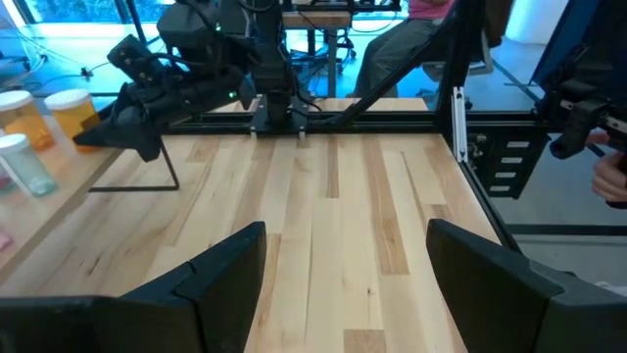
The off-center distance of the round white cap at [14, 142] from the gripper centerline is 11.7 inches left.
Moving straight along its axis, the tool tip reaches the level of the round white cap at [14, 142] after 7.7 inches.
